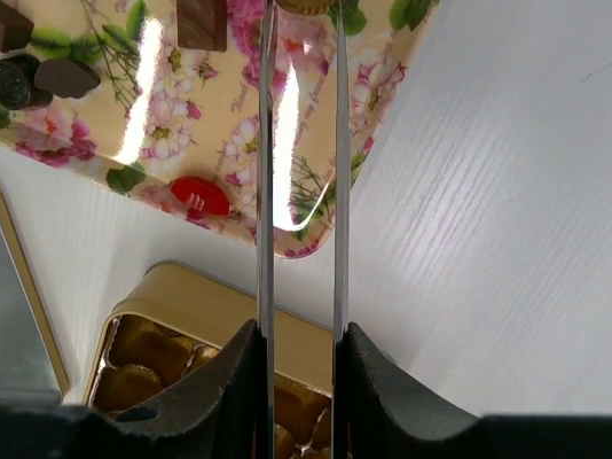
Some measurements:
If the image were mistakenly rotated a full 360 degrees, which side of centre would the tray seen at (170, 114) land on, right or left? Answer in JSON.
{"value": "left"}
If you read the photo like a line of English text, does the tray seen at (170, 114) come after or before the middle? Answer in JSON.
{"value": "before"}
